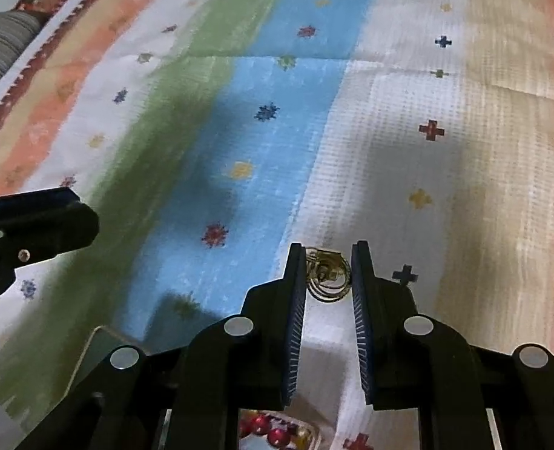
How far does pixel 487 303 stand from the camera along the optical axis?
206 millimetres

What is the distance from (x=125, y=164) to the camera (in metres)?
0.335

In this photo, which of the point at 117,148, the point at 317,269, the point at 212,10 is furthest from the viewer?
the point at 212,10

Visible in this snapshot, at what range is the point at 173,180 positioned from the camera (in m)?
0.313

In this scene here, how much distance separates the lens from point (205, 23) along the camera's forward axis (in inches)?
15.69

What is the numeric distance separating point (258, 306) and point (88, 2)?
72.2 centimetres

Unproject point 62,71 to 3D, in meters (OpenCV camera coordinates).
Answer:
(-0.332, -0.210, 0.458)

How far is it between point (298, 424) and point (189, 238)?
0.158m

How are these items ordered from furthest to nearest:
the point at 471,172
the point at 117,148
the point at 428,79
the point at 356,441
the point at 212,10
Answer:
the point at 212,10, the point at 117,148, the point at 428,79, the point at 471,172, the point at 356,441

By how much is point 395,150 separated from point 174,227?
0.182m

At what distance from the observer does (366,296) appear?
0.094m

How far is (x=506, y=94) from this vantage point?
0.827 feet

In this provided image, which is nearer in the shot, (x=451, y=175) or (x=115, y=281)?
(x=451, y=175)

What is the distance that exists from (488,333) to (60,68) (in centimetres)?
61.5

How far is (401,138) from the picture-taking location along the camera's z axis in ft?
0.872

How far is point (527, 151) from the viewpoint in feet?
0.758

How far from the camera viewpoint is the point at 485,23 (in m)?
0.290

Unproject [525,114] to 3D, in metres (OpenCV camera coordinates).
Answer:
(0.198, -0.084, 0.241)

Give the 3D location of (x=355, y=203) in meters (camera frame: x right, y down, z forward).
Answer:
(0.055, -0.015, 0.259)

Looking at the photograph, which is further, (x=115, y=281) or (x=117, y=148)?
(x=117, y=148)

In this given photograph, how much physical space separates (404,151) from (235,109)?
158 millimetres

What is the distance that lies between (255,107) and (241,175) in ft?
0.231

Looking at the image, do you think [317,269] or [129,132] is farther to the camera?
[129,132]
